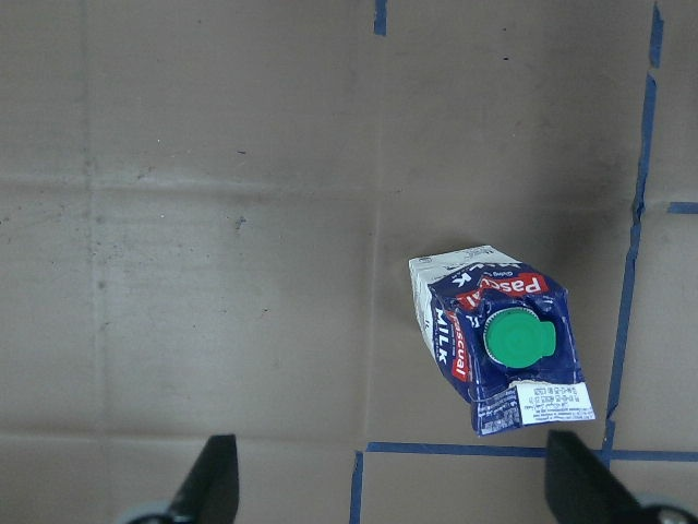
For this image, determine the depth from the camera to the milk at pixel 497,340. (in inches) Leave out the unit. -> 11
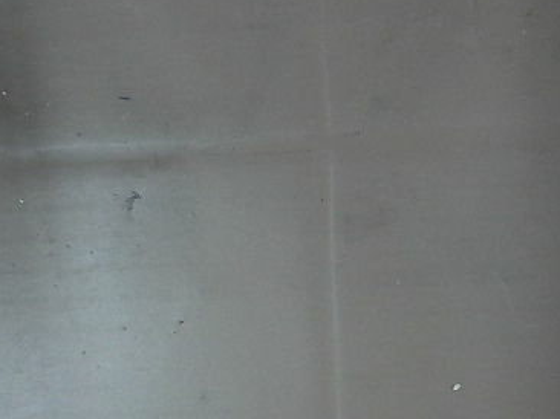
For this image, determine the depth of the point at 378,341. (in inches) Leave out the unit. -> 18
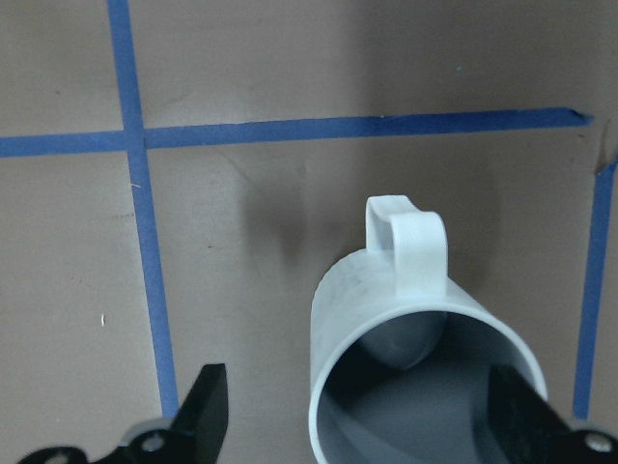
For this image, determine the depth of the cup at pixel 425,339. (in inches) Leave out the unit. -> 10
